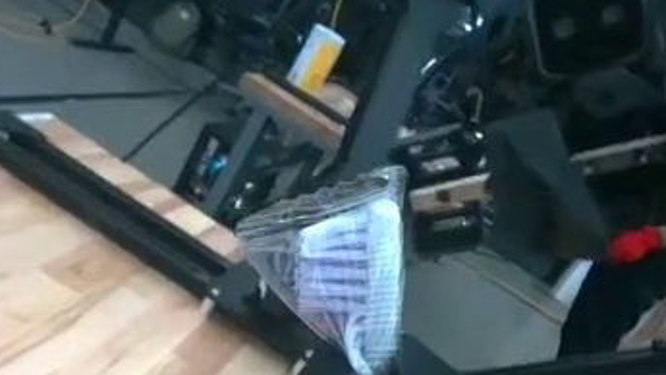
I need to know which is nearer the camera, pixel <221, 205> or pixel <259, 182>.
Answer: Pixel <221, 205>.
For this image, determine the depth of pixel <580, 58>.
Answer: 0.27 metres.
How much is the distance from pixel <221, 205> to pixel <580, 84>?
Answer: 1.77 metres.
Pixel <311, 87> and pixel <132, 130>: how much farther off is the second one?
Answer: 1.38 metres.
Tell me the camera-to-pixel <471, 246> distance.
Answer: 0.29 metres.
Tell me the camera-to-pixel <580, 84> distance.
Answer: 0.27 metres.
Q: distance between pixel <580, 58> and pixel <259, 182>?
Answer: 2.35 metres.
